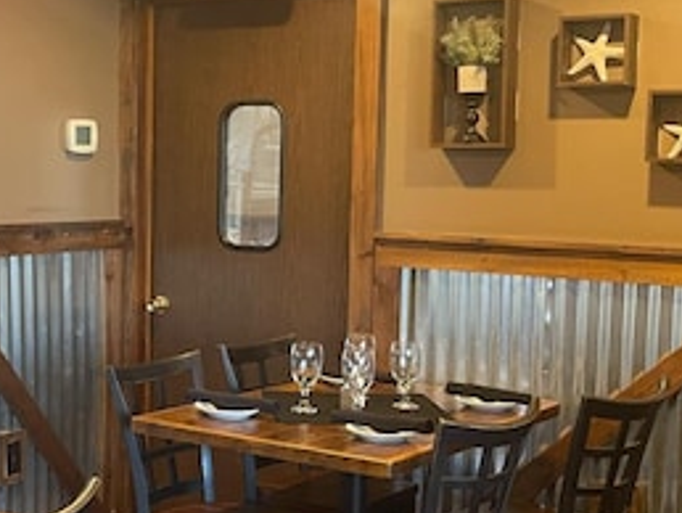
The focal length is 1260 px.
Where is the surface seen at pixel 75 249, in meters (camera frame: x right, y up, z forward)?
(-1.08, 0.03, 5.05)

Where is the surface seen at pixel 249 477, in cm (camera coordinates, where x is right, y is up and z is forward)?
(-31, -74, 423)

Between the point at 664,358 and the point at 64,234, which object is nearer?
the point at 664,358

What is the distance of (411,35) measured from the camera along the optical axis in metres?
4.66

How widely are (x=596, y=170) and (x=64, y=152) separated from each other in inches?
80.6

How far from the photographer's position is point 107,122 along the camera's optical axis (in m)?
5.18

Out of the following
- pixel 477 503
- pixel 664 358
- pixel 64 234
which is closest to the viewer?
pixel 477 503

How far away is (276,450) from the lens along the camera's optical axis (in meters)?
3.60

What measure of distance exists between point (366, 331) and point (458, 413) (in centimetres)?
75

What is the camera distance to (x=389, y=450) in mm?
3579

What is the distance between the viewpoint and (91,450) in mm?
5225

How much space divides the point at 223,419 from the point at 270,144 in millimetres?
1498

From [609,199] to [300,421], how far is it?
51.2 inches

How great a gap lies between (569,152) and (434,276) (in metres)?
0.65

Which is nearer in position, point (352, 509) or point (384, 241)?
point (352, 509)

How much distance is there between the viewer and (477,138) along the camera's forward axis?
4.46 m

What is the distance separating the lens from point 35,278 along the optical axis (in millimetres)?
4865

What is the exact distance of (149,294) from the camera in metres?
5.34

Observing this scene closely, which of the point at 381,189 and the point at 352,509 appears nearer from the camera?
the point at 352,509

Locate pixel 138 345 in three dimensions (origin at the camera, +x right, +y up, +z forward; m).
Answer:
(-0.87, -0.38, 5.37)

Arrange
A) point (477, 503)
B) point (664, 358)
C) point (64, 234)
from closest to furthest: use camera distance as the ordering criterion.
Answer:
1. point (477, 503)
2. point (664, 358)
3. point (64, 234)

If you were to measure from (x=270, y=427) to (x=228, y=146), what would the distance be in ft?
5.30

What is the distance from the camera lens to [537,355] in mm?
4456
